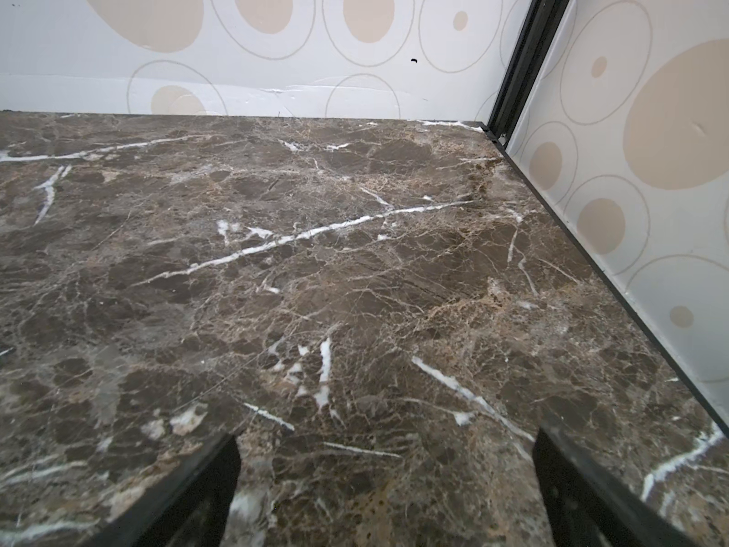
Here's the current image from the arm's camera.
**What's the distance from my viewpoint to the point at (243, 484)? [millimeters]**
146 mm

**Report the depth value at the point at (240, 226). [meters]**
0.249 m

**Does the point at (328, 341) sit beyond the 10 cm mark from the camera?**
yes

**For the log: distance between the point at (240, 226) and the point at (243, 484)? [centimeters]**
16.7 cm

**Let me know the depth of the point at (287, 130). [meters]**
0.348 m

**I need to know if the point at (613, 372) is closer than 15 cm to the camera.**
no

